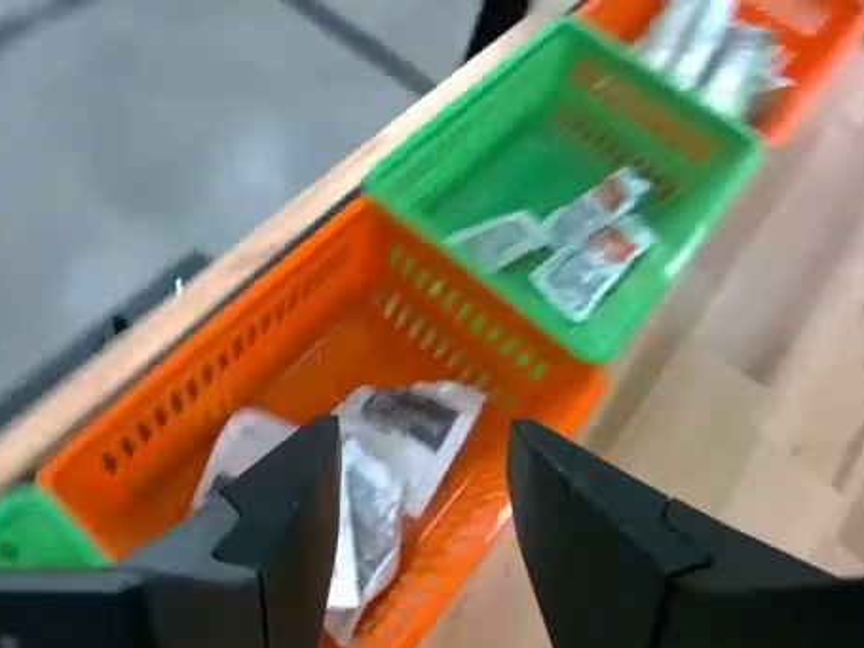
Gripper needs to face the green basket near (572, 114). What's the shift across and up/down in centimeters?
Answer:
8.8 cm to the right; 6.0 cm up
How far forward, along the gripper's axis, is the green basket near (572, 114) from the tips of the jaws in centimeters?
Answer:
24.1 cm
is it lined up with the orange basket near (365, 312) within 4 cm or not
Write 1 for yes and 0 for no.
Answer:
1
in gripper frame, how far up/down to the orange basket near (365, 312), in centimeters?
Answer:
2.2 cm down
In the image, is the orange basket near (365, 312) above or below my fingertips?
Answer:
above
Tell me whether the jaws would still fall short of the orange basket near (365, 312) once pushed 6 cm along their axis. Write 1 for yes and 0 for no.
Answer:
1
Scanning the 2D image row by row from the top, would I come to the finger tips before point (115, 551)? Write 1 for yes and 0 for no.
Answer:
1
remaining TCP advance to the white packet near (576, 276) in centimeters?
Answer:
18.4 cm
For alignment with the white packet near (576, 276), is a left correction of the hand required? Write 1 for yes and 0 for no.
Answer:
0
